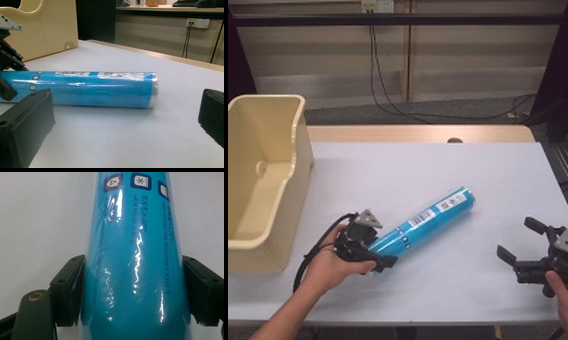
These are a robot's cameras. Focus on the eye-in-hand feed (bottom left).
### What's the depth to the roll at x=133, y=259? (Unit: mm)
65

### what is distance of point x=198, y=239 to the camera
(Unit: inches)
5.8

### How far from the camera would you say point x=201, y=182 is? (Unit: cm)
18.0

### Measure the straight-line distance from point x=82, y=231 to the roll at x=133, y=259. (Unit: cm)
7.8

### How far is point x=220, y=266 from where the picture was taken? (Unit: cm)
14.0

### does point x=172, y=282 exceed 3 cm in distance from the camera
Yes.

